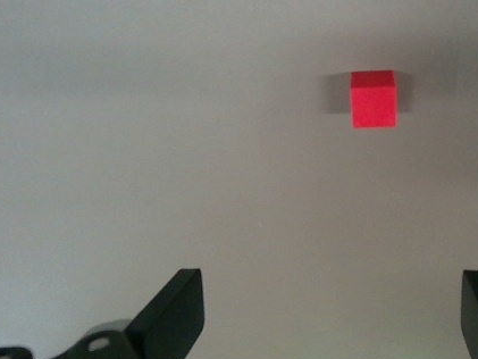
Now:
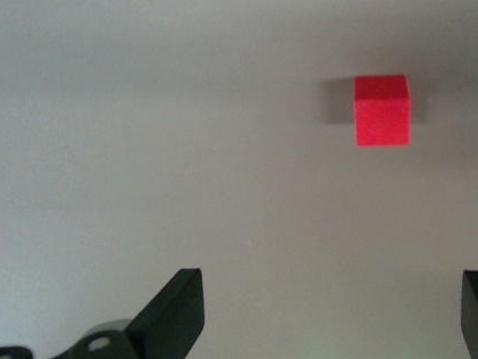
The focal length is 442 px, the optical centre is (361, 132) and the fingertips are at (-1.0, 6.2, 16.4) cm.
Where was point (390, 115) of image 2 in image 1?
[380, 100]
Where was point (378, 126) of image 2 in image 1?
[371, 110]
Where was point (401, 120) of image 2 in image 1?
[390, 106]
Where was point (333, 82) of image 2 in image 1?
[329, 77]
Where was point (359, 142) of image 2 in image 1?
[355, 124]
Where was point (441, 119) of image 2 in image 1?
[424, 108]
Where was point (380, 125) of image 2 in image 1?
[373, 109]
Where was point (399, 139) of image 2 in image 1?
[389, 121]
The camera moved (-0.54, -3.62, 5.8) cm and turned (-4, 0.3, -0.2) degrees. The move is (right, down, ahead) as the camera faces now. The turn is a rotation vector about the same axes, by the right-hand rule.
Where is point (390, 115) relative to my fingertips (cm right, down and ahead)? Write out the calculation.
Same point in image 1: (380, 100)
Lens distortion: small
Without the rotation = (380, 100) rotated by (4, -0.3, 0.2) degrees = (378, 69)
Disparity in y = 69 - 115 = -46 px
Pixels from centre = 69 - 132 = -63 px
Depth = (focal length * move down - pixels from centre * move ahead) / disparity = (442 * (-3.62) - (-63) * 5.8) / (-46) = (-1600.04 - (-365.4)) / (-46) = -1234.64 / (-46) = 26.8 cm
Right of the camera = (x - centre x) * depth / focal length = (390 - 361) * 26.8 / 442 = 1.8 cm
Down from the camera = (y - centre y) * depth / focal length = (115 - 132) * 26.8 / 442 = -1.0 cm
Offset = (right, down, depth) - fingertips = (1.8, -1.0, 26.8) - (-1.0, 6.2, 16.4) = (2.8, -7.2, 10.4) cm
Would closing now pinch that exact spot? no
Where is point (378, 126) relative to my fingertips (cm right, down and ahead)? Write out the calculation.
Same point in image 1: (371, 110)
Lens distortion: small
Without the rotation = (371, 110) rotated by (4, -0.3, 0.2) degrees = (369, 79)
Disparity in y = 79 - 126 = -47 px
Pixels from centre = 79 - 132 = -53 px
Depth = (focal length * move down - pixels from centre * move ahead) / disparity = (442 * (-3.62) - (-53) * 5.8) / (-47) = (-1600.04 - (-307.4)) / (-47) = -1292.64 / (-47) = 27.5 cm
Right of the camera = (x - centre x) * depth / focal length = (378 - 361) * 27.5 / 442 = 1.1 cm
Down from the camera = (y - centre y) * depth / focal length = (126 - 132) * 27.5 / 442 = -0.4 cm
Offset = (right, down, depth) - fingertips = (1.1, -0.4, 27.5) - (-1.0, 6.2, 16.4) = (2.1, -6.6, 11.1) cm
Would closing now pinch that exact spot? no
